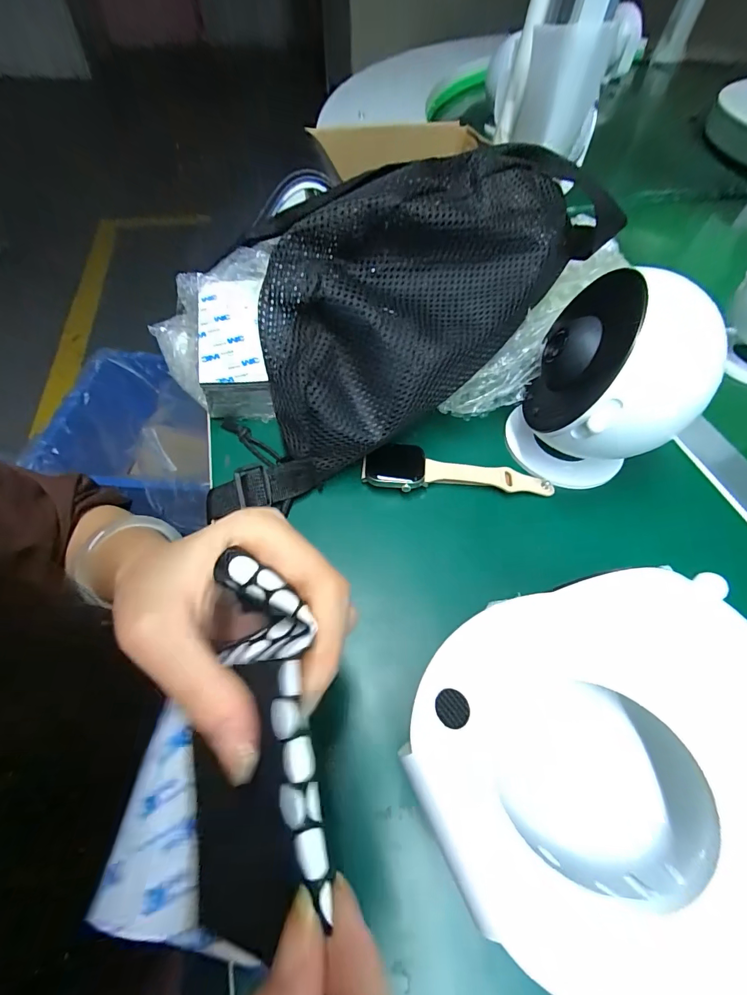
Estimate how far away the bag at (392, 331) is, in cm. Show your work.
Edges: (207, 505), (626, 215)
True span ≈ 32.4 cm
Span in the image = √((626 − 207)² + (505 − 215)²) = 510 px
Focal length ≈ 400 px
Depth = focal length × true span ÷ span in the image = 400 × 32.4 ÷ 510 = 25.4 cm
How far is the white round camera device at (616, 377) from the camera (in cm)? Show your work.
Edges: (703, 290), (525, 469)
True span ≈ 15.7 cm
Span in the image = √((703 − 525)² + (469 − 290)²) = 252 px
Depth = focal length × true span ÷ span in the image = 400 × 15.7 ÷ 252 = 24.9 cm
